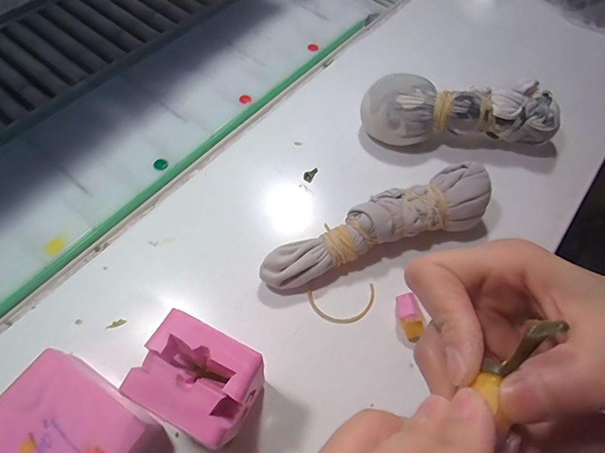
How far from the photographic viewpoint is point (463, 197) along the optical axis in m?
0.26

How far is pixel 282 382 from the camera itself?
234 mm

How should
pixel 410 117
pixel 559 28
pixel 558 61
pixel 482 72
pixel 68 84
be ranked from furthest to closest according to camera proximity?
pixel 482 72, pixel 558 61, pixel 559 28, pixel 68 84, pixel 410 117

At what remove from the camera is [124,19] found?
1.267 ft

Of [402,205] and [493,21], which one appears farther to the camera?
[493,21]

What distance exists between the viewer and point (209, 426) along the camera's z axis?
16.1cm

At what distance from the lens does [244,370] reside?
17.2cm

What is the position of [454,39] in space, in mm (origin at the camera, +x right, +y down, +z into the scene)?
(224, -276, 559)

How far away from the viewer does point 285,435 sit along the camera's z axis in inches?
8.66

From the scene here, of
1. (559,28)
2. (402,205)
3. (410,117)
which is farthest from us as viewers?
(559,28)

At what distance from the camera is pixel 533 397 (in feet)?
0.37

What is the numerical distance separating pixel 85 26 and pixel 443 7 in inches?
17.72

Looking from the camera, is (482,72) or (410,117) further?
(482,72)

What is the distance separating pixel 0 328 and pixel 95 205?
0.10 metres

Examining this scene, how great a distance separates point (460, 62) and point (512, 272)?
0.55m

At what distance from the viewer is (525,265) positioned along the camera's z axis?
14.3 centimetres

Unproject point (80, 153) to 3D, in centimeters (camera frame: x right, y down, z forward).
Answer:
(-17.3, -5.7, 29.5)

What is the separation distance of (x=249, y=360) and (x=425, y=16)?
559 millimetres

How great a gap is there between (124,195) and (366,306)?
0.20 metres

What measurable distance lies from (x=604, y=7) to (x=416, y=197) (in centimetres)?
35.3

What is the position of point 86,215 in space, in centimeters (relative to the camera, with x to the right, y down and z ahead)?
(-15.5, -0.8, 27.2)

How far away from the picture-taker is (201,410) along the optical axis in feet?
0.53

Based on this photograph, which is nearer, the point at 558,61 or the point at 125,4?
the point at 125,4
